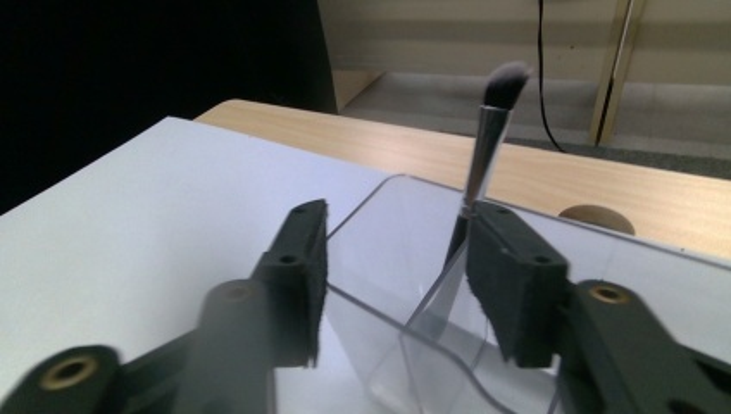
In three-dimensional space, how far apart are point (678,152) and point (131,111)? I need it in centimetres. A rough figure will do. -> 163
Does point (297,200) lie beyond 60 cm of the camera? Return a boolean. -> false
Let me know whether point (331,52) is farther from the camera than 100 cm. Return a boolean. -> true
I'd like to know the distance between point (297,200) and point (395,47). I need it in centimetres. A rough figure will do. -> 132
Need to know how much deeper point (637,225) is than point (412,207). I need it in centimetres. A rough figure will do. -> 10
